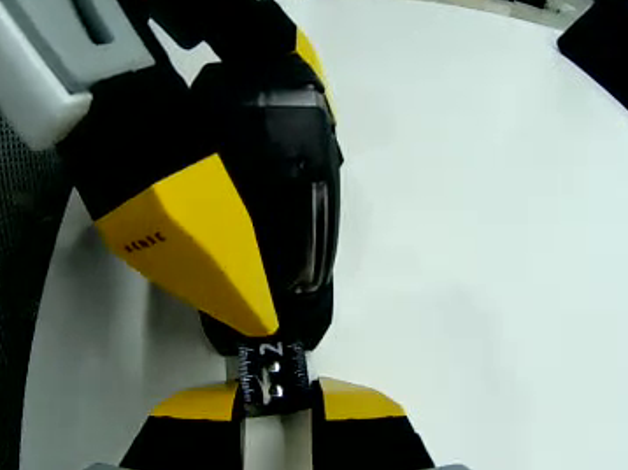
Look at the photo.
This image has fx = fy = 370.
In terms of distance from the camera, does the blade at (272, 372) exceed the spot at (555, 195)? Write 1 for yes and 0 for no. 0
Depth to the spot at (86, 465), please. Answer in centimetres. 9.8 centimetres
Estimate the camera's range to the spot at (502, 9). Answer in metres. 3.083 metres
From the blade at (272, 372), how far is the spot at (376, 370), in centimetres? 4.2 centimetres
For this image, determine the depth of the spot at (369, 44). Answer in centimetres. 31.5 centimetres
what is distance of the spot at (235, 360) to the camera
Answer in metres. 0.133 metres
